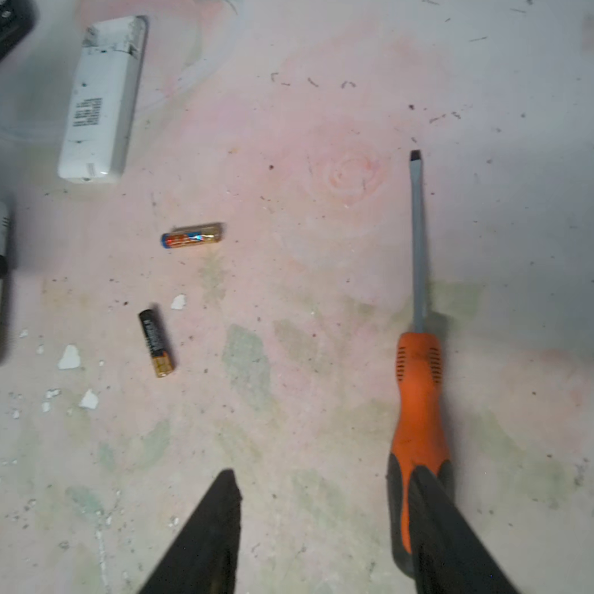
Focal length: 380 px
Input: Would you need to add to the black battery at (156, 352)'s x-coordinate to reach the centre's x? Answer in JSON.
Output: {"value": "yes"}
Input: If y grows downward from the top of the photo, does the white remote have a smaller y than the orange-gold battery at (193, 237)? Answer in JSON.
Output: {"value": "yes"}
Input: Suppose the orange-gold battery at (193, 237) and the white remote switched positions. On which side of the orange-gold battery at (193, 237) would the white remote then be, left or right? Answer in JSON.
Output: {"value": "right"}
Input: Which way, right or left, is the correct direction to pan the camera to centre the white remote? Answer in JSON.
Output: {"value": "left"}
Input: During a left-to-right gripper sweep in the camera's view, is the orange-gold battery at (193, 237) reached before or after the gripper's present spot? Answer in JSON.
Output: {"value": "before"}
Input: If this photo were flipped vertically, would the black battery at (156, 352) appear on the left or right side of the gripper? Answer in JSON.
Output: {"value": "left"}
